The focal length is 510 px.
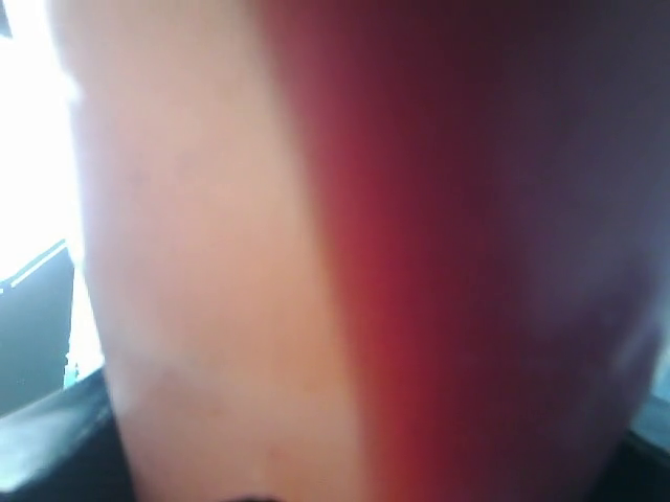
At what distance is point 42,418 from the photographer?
7.1 centimetres

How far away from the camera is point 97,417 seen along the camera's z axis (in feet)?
0.236

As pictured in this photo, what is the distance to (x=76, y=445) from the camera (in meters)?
0.066

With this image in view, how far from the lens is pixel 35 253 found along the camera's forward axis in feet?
3.582

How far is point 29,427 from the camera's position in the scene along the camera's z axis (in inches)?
2.72

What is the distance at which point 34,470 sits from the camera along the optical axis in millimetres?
61
